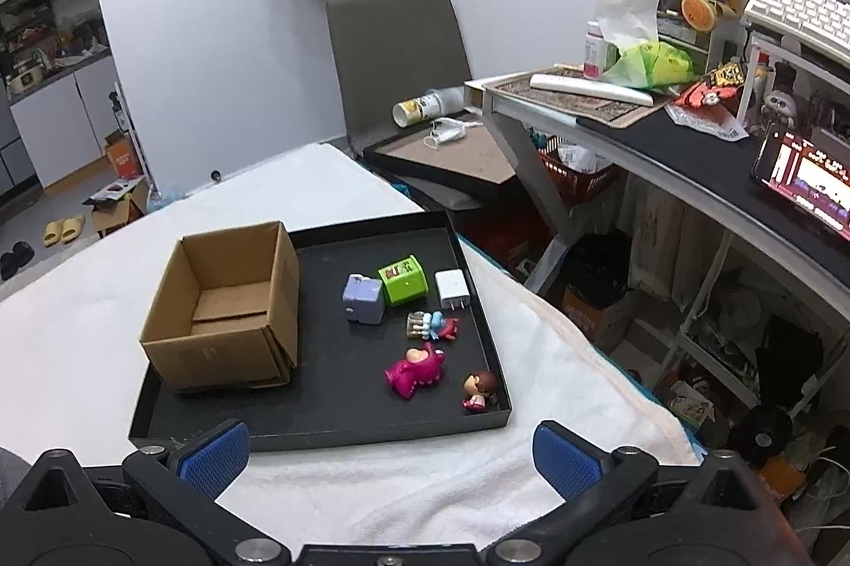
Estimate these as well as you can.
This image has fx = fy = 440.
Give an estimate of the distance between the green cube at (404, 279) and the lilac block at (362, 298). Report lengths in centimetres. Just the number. 5.3
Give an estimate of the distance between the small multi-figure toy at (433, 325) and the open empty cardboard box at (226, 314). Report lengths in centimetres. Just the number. 25.6
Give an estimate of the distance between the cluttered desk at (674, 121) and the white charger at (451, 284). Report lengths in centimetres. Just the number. 33.7
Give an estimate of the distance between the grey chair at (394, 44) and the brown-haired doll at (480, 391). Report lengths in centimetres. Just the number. 87.9
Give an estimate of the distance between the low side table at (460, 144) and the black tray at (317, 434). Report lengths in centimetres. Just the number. 73.3
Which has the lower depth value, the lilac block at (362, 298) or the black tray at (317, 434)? black tray
